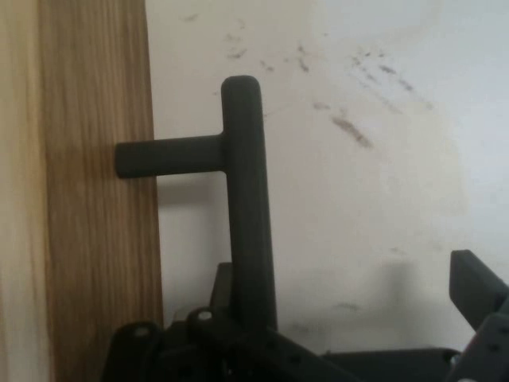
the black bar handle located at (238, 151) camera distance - 16.5 cm
